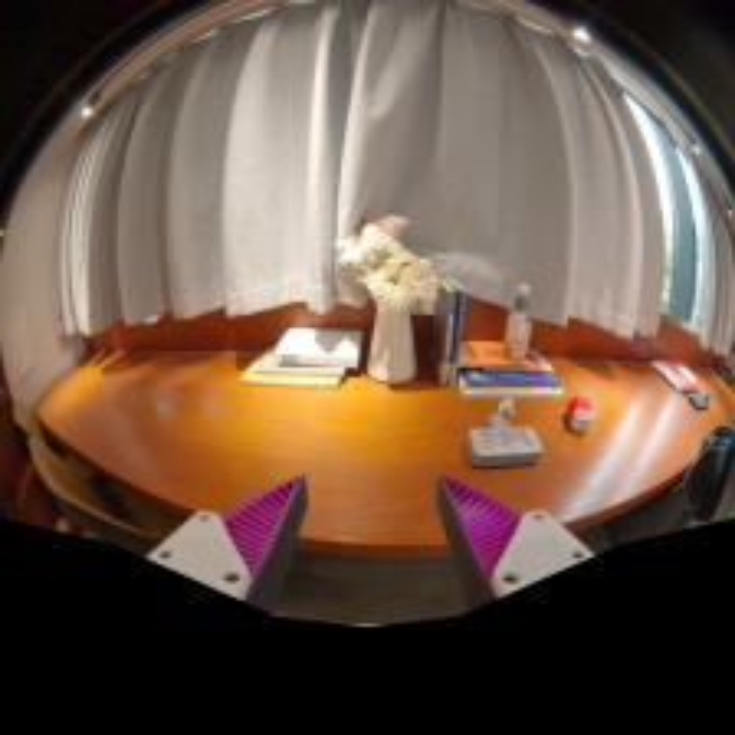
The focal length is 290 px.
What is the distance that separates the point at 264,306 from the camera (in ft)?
2.407

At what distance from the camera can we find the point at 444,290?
2.097ft

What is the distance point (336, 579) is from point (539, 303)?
1.189 m

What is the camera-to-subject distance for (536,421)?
54.7cm

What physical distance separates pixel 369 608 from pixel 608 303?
1321 millimetres

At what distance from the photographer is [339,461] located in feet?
1.591

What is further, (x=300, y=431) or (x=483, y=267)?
(x=483, y=267)

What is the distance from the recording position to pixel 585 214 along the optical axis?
0.581 m

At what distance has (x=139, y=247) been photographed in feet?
2.161

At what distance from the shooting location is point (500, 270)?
2.362 feet

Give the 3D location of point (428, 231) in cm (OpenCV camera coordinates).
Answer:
(16.2, -36.6, 70.6)

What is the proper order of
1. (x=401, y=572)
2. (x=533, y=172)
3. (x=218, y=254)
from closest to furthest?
(x=533, y=172) → (x=218, y=254) → (x=401, y=572)

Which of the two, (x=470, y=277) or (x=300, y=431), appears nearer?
(x=300, y=431)

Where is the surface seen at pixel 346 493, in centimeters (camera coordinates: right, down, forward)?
(-3.5, 20.0, 42.1)

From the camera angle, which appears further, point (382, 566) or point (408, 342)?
point (382, 566)

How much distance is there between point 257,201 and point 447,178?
1.618ft

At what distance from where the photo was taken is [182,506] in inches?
14.47

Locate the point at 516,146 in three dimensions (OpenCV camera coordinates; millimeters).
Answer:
(419, -621, 531)

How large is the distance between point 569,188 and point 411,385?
0.678m

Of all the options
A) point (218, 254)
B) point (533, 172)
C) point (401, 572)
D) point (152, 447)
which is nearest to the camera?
point (152, 447)

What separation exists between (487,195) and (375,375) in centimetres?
58.4

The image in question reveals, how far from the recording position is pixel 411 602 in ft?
2.591

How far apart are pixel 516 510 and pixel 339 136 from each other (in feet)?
2.676
